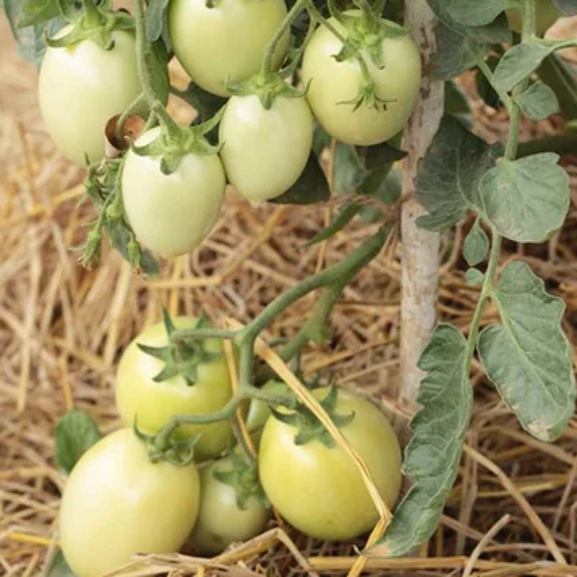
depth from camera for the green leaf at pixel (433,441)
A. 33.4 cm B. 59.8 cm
B
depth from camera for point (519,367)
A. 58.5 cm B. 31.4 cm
A
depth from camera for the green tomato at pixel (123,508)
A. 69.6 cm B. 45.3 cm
A
